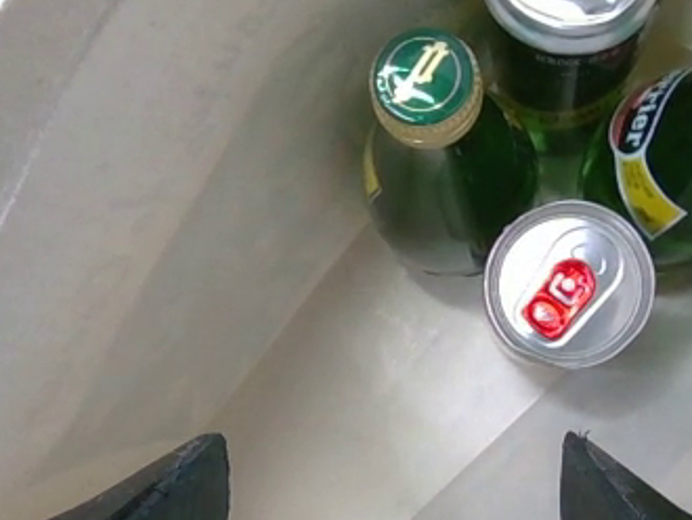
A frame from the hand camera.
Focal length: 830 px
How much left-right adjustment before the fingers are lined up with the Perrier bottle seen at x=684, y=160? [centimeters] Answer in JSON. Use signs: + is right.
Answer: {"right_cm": 8}
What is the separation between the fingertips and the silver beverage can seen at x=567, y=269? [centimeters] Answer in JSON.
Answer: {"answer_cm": 12}
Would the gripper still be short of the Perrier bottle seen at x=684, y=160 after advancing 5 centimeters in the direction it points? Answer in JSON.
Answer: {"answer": true}
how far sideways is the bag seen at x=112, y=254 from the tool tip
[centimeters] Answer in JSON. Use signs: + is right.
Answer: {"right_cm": -8}
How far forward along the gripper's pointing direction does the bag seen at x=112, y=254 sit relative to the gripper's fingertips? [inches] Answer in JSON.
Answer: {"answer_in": 3}
